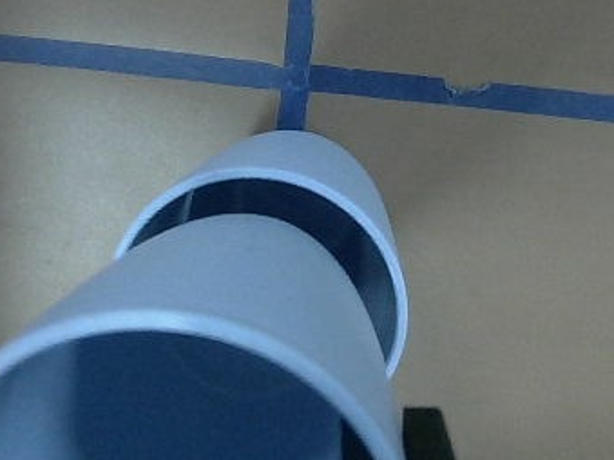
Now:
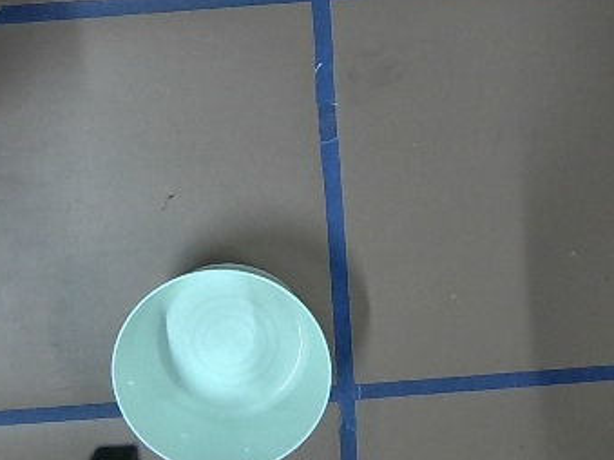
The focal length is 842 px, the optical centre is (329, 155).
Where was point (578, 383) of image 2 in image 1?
out of view
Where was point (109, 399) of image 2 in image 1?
out of view
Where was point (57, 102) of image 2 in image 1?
[531, 232]
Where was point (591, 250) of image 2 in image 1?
out of view
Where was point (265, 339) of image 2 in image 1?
out of view
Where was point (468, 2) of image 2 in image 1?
out of view
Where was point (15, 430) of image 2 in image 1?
out of view
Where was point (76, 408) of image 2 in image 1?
out of view
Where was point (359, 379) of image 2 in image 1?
out of view
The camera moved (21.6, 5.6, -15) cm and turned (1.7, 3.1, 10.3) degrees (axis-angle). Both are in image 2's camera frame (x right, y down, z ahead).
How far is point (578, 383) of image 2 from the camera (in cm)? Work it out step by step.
In image 1: out of view, so can't triangulate
Estimated depth ≈ 50.8 cm
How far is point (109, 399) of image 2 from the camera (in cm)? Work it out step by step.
In image 1: out of view, so can't triangulate
Estimated depth ≈ 50.6 cm
